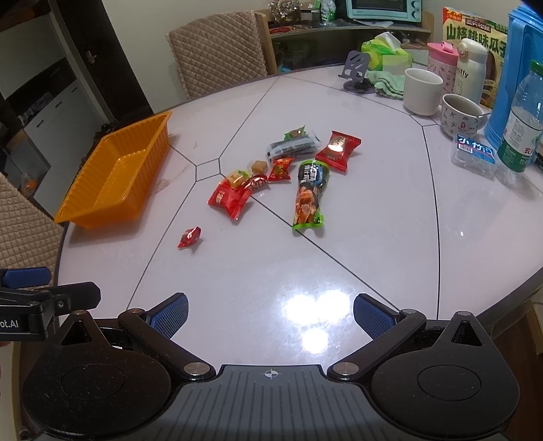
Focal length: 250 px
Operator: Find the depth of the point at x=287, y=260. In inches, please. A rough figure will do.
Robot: Estimated at 12 in.
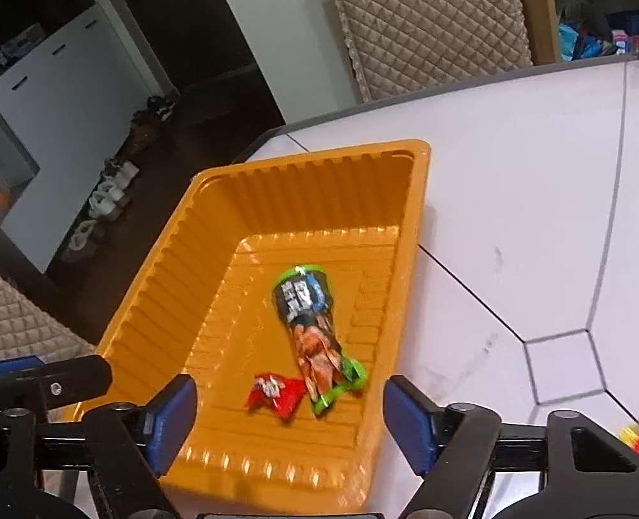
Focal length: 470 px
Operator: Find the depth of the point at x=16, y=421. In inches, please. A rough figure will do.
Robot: Estimated at 3 in.
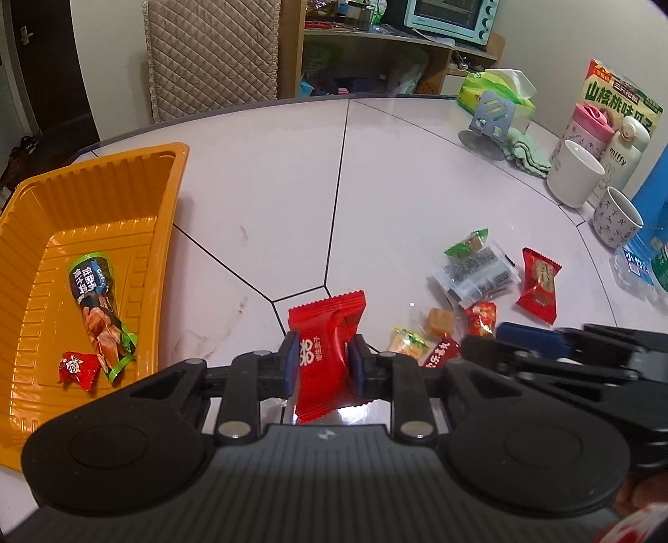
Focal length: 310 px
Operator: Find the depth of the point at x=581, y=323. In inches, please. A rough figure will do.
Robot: Estimated at 10 in.
